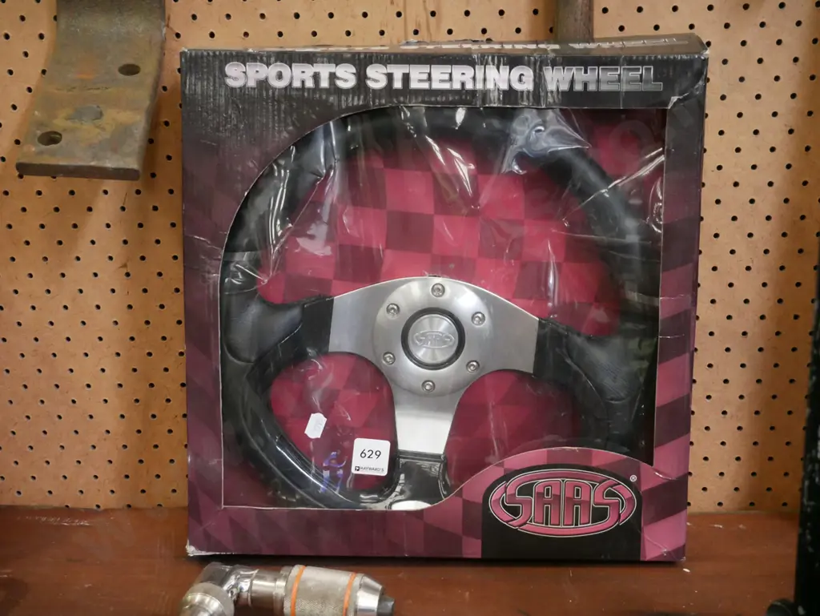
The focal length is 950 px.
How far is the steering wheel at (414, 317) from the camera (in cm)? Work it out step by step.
Edge pixels: (220, 306), (659, 306)
Actual size ≈ 34.0 cm
Size in the image = 659 - 220 = 439 px
Depth = focal length × actual size / size in the image = 950 × 34.0 / 439 = 73.6 cm
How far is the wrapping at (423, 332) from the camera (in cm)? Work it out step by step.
Edge pixels: (219, 308), (660, 308)
Actual size ≈ 34.1 cm
Size in the image = 660 - 219 = 441 px
Depth = focal length × actual size / size in the image = 950 × 34.1 / 441 = 73.5 cm
